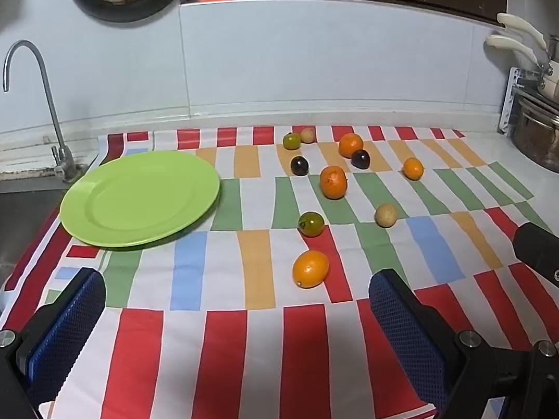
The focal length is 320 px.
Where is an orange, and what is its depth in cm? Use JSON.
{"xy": [311, 267], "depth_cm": 28.2}
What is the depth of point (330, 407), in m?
0.183
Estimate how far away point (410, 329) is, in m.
0.075
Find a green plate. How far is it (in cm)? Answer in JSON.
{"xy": [140, 198], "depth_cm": 42.4}
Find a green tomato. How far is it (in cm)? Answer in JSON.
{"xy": [311, 224], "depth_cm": 34.0}
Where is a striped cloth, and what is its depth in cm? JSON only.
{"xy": [215, 382], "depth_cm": 21.0}
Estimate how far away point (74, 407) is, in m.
0.181
